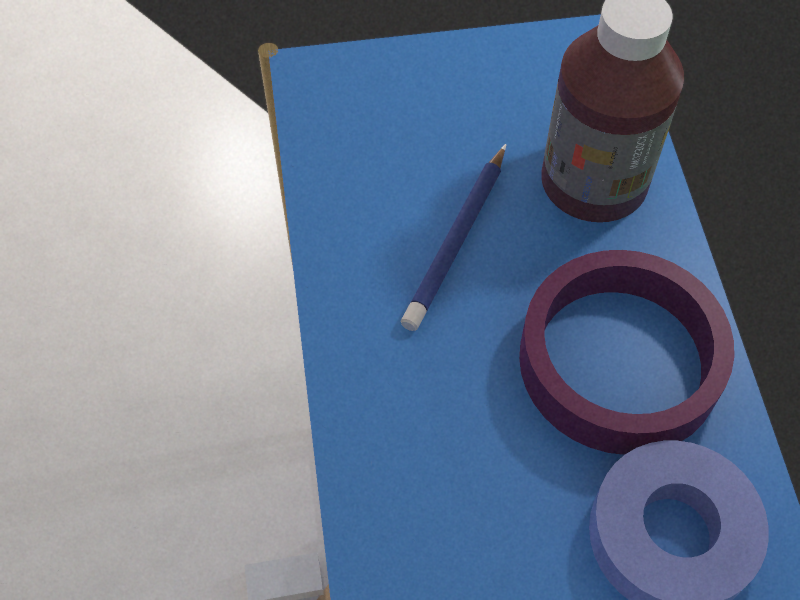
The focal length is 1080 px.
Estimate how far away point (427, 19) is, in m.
2.39
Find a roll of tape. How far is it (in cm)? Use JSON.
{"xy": [651, 287], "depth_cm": 51.4}
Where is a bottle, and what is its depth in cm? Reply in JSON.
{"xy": [612, 112], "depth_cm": 47.7}
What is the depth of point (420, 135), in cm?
57.6
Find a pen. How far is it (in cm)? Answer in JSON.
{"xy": [452, 243], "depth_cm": 53.0}
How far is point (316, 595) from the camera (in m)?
0.98
